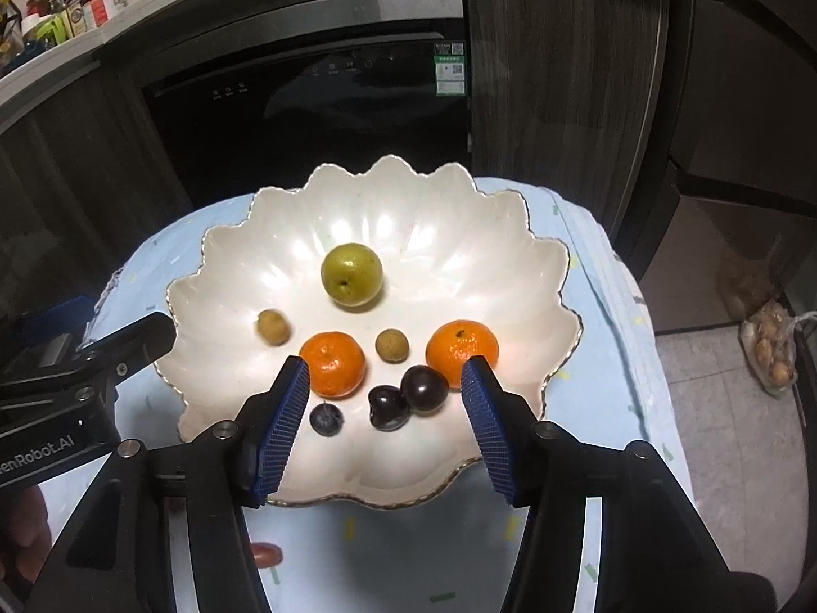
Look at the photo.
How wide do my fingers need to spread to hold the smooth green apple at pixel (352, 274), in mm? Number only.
47
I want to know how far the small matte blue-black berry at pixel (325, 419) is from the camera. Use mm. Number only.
205
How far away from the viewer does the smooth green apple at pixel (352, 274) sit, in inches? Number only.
10
